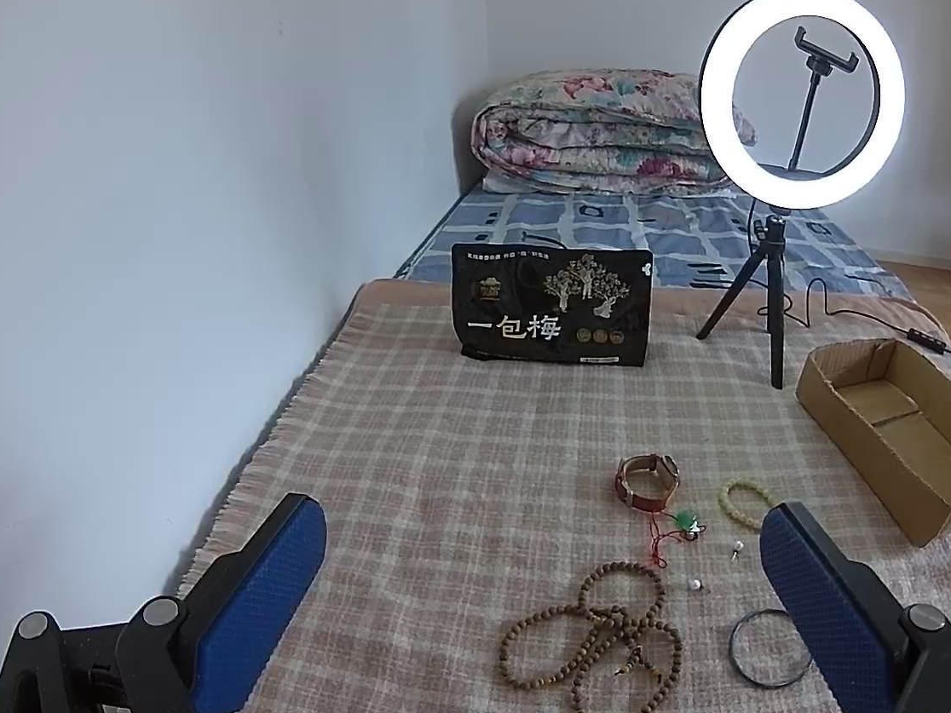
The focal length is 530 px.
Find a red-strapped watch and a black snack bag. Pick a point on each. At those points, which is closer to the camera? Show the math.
Red-strapped watch: at (661, 467), depth ≈ 47.3 cm
Black snack bag: at (519, 301), depth ≈ 62.0 cm
Compare the depths: 47.3 < 62.0
Closer: red-strapped watch
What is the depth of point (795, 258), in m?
0.977
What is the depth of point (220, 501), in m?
0.458
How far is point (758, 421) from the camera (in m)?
0.541
